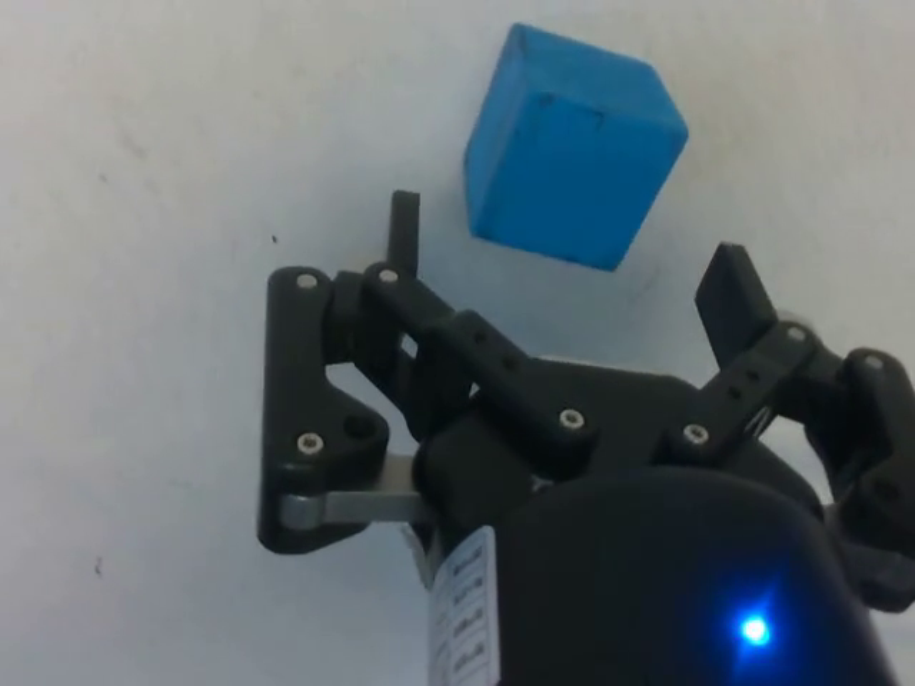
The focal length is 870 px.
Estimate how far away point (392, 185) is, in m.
0.30
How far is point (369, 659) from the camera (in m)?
0.50
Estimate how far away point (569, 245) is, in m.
0.26
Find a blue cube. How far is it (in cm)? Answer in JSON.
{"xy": [574, 145], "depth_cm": 24.2}
